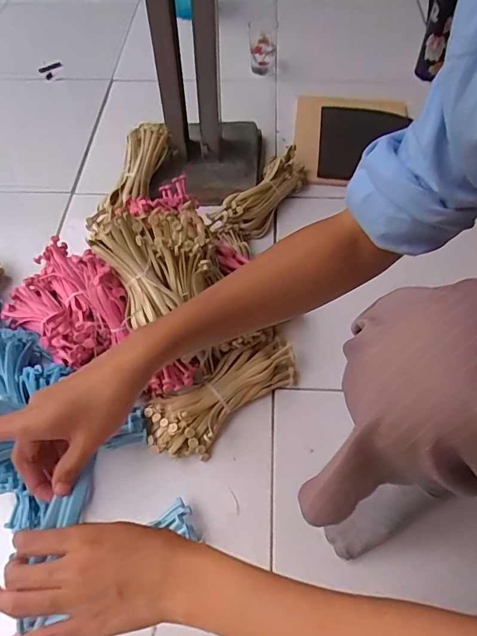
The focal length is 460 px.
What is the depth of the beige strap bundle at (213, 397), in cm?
63.9
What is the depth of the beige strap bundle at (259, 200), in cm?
83.7
